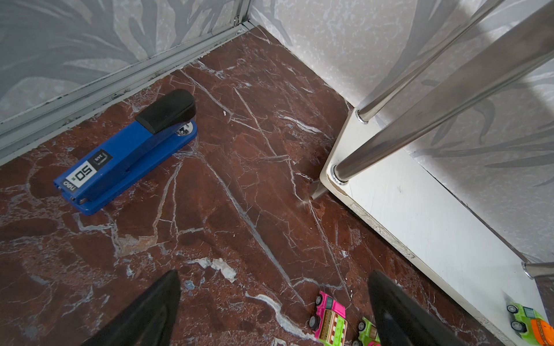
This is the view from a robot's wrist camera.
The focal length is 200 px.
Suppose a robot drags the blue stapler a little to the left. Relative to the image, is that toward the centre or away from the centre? away from the centre
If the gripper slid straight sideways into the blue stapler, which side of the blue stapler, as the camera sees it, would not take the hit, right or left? left
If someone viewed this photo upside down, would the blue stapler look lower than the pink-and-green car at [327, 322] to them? yes
